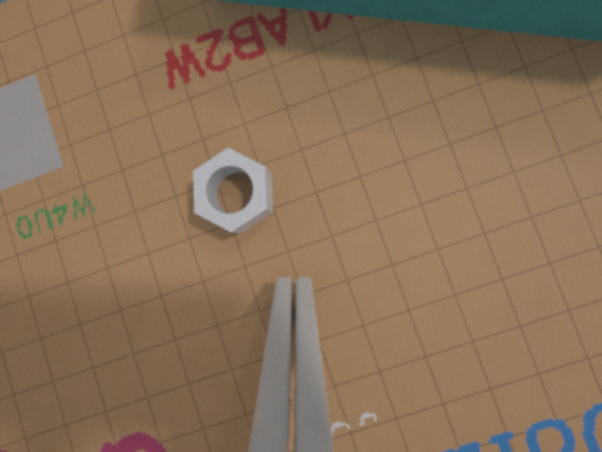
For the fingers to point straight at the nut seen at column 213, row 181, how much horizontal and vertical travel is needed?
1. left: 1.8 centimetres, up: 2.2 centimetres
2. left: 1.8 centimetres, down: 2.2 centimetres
1
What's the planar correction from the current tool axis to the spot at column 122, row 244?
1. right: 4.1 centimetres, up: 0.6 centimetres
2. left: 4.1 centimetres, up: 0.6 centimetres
2
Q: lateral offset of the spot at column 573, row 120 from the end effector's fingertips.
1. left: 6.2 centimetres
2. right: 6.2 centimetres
2
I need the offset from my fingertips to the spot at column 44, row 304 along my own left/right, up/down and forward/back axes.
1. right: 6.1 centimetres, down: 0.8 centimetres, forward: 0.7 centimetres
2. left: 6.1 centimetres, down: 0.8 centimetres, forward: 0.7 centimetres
2
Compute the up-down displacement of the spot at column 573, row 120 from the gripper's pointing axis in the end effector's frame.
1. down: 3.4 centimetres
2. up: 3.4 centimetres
2
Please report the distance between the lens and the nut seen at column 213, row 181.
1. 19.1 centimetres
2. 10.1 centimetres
2
